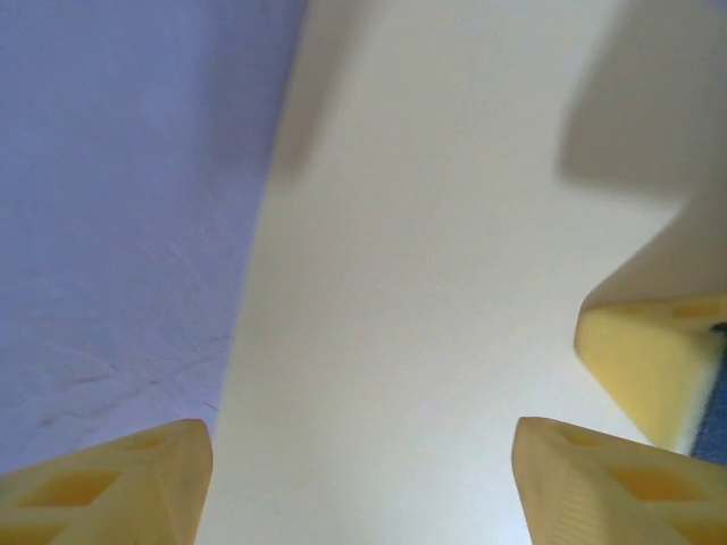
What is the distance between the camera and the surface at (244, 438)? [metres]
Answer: approx. 0.125 m
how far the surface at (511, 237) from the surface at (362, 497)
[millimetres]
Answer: approx. 113 mm
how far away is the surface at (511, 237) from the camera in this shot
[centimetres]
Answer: approx. 18.0 cm
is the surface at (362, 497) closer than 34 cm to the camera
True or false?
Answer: true
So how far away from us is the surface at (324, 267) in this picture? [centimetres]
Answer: approx. 13.2 cm
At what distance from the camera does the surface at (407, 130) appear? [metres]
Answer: approx. 0.143 m
